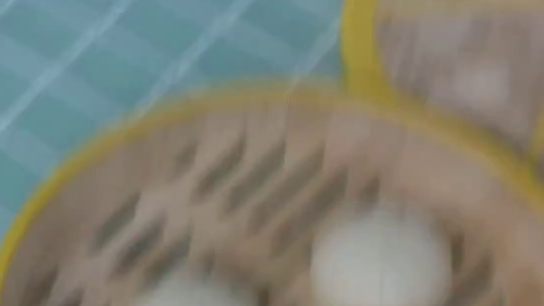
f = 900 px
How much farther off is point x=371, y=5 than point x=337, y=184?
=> Approx. 8 cm
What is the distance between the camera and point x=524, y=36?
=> Approx. 46 cm
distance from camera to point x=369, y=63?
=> Approx. 46 cm
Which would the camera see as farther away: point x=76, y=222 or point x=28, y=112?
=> Point x=28, y=112
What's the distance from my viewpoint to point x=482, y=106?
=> Approx. 44 cm
